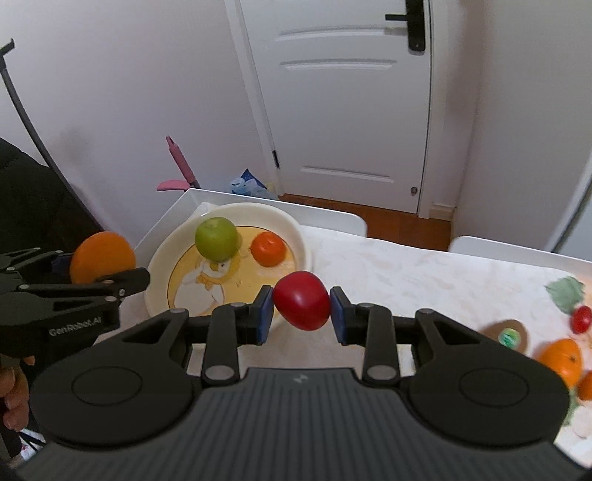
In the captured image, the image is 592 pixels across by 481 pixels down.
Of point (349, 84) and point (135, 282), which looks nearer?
point (135, 282)

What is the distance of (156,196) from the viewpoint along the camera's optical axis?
0.860m

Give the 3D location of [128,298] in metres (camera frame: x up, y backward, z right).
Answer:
(-0.093, -0.308, -0.227)

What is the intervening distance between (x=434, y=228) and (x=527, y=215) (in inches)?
36.99

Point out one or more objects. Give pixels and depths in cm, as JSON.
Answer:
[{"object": "orange", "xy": [102, 257], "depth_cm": 16.6}, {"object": "kiwi", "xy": [511, 337], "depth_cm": 17.7}, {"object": "small red fruit", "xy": [302, 300], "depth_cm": 13.2}, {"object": "white tablecloth", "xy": [426, 274], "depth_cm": 28.1}]

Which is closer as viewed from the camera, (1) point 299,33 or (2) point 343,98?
(1) point 299,33

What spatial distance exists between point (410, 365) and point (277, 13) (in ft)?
3.964

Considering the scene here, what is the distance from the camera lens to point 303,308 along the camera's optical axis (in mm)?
131

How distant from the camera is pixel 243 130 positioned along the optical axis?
1238 millimetres

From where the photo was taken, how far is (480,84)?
0.750 metres

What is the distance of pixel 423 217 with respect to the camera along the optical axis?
4.363 feet

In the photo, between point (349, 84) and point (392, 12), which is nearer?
point (392, 12)

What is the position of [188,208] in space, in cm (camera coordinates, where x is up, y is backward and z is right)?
(3.0, -40.5, -17.1)

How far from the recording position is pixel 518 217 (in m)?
0.427

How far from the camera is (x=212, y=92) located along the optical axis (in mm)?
992

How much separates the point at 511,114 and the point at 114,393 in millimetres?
748

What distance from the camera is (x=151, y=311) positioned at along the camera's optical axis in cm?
26.1

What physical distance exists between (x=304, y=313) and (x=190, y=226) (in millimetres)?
272
